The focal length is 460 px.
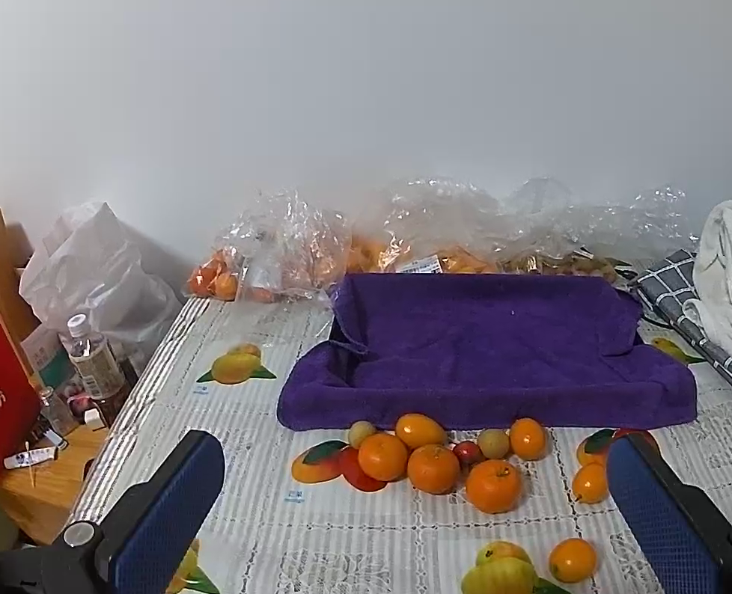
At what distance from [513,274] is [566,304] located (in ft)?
0.252

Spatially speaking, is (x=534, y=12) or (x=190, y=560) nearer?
(x=190, y=560)

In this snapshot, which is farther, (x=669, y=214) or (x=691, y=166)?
(x=691, y=166)

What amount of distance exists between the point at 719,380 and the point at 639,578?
0.280m

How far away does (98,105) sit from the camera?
2.004 ft

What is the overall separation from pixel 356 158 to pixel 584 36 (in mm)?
369

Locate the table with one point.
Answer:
(349,593)

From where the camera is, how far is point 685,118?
0.537m

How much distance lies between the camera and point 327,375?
413mm

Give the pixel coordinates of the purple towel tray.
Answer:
(484, 354)

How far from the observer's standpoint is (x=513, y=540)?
293 millimetres

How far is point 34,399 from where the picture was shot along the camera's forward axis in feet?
2.086

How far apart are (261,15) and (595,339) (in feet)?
1.975

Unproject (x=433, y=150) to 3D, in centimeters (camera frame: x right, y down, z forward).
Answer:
(9.2, -20.5, 61.5)

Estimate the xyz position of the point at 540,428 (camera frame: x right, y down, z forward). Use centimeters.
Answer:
(14.5, 11.1, 35.5)

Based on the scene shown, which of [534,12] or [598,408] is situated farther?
[534,12]

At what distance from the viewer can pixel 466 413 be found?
1.270 feet

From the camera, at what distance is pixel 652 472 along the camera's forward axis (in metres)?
0.081

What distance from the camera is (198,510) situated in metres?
0.093
